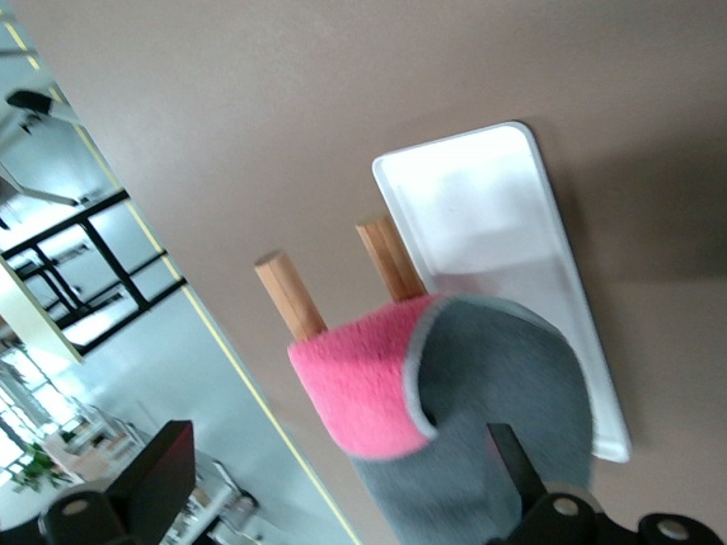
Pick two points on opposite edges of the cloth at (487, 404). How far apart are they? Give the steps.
Real size ≈ 11.2 cm
Edge pixels: (349, 459), (580, 368)
Size in the image = √((580 - 349)² + (459 - 368)²) = 248 px
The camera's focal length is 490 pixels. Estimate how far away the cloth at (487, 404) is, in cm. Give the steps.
Depth = focal length × real size / size in the image = 490 × 11.2 / 248 = 22.1 cm
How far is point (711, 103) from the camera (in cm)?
18.7
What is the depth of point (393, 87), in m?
0.27
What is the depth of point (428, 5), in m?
0.23
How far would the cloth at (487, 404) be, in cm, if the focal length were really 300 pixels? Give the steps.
Depth = focal length × real size / size in the image = 300 × 11.2 / 248 = 13.5 cm
